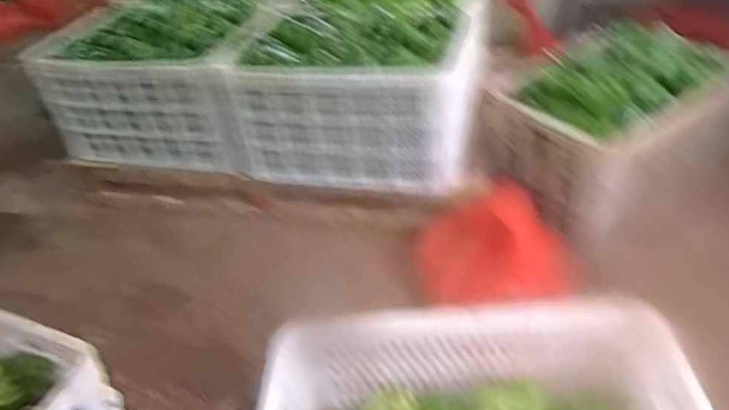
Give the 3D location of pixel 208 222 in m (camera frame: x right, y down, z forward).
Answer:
(-0.384, 0.041, 1.452)

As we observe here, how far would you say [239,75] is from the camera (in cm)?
125.4

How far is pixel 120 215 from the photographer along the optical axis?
58.53 inches

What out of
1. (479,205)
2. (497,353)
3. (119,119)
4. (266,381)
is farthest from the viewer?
(119,119)

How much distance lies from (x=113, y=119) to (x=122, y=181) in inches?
6.36

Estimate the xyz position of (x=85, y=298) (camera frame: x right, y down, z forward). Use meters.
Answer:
(-0.659, 0.220, 1.406)

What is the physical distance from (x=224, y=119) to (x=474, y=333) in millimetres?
747

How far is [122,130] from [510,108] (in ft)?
3.046

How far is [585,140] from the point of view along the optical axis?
1138 mm

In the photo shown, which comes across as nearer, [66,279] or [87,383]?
[87,383]

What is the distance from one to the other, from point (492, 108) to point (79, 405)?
0.953m

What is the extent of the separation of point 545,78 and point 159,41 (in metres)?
0.876

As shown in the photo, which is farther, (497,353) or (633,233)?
(633,233)

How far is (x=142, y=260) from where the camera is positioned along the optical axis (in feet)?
4.737

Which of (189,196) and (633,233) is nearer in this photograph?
(633,233)

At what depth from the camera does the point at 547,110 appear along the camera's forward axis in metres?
1.198

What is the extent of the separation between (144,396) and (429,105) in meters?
0.766

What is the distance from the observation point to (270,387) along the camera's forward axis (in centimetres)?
75.0

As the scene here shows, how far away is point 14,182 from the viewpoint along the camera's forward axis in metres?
1.597

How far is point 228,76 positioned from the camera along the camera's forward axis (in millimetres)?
1253

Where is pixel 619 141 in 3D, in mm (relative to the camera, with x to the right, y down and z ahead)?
(503, -125, 1122)

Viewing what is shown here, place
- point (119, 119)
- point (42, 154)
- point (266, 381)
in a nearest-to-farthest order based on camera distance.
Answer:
1. point (266, 381)
2. point (119, 119)
3. point (42, 154)

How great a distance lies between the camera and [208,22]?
1.448 meters
